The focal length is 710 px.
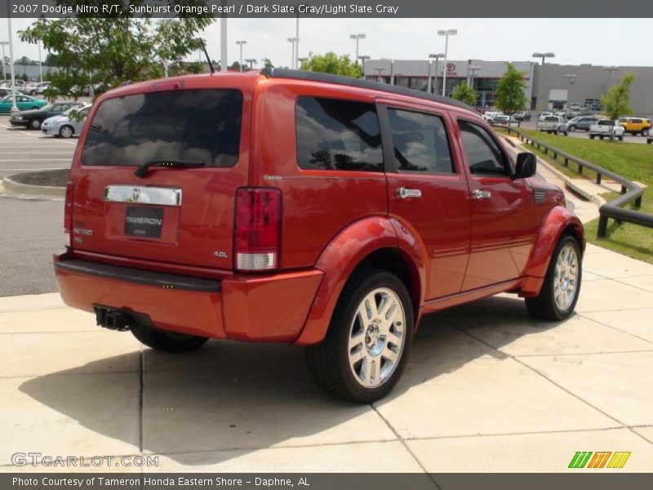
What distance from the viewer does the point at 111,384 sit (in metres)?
4.63

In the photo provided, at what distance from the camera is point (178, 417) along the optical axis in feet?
13.4

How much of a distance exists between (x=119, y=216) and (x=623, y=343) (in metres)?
4.12

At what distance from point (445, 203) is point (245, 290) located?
5.97 feet

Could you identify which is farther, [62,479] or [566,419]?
[566,419]

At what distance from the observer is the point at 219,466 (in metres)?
3.49

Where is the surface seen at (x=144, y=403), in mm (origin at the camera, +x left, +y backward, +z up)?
(1108, -4305, -969)

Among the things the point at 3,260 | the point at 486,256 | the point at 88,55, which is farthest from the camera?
the point at 88,55

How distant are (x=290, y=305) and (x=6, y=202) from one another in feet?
36.8

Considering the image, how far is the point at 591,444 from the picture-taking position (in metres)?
3.91

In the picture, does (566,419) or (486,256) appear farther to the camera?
(486,256)

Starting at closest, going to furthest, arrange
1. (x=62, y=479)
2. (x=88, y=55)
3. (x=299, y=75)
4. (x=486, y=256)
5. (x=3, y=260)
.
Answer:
(x=62, y=479)
(x=299, y=75)
(x=486, y=256)
(x=3, y=260)
(x=88, y=55)

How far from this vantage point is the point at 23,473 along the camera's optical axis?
341cm

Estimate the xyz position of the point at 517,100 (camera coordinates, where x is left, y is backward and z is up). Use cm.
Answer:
(-1813, -6712, 1371)

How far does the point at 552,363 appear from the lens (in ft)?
17.3

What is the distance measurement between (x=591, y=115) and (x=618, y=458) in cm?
7512

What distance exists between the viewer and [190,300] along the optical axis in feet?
12.3

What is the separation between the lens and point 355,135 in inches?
169

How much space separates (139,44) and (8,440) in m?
13.2

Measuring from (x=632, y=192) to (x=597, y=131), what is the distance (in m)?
47.9

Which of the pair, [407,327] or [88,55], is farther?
[88,55]

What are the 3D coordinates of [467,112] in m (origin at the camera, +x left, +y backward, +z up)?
(-1.11, -5.58, 1.05)

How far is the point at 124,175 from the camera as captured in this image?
4.15m
